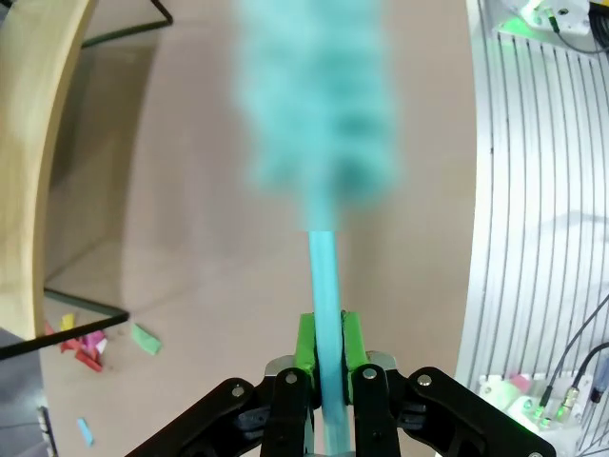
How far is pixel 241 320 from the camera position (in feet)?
1.221

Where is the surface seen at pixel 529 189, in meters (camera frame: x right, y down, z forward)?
(0.352, -0.070, 0.469)

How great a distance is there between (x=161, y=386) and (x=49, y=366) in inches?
9.01

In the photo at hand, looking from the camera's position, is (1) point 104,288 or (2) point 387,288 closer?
(2) point 387,288

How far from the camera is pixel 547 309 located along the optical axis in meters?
0.454

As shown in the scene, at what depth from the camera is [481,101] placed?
489mm

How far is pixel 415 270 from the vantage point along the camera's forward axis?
1.151 ft

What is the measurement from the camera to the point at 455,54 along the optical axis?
0.351 meters

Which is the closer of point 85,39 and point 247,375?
point 247,375

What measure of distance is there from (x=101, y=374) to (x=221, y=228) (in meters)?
0.282

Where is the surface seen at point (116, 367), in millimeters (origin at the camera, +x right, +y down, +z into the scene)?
(-259, 180, 393)

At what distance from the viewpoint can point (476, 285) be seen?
1.569 ft

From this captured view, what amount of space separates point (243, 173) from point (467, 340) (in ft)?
1.324

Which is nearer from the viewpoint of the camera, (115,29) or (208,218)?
(208,218)

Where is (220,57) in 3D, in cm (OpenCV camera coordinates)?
(-11.0, -22.1, 38.4)

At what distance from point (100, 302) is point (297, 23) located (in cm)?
43.4

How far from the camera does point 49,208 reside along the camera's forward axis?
41.7 centimetres

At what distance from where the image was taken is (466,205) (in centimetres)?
34.6

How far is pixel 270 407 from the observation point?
91mm

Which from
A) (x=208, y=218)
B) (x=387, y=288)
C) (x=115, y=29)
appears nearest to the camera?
(x=387, y=288)

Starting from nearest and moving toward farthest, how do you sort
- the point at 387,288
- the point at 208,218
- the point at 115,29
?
the point at 387,288 < the point at 208,218 < the point at 115,29

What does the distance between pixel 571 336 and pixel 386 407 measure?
56.7cm

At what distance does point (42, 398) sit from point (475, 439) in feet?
7.582
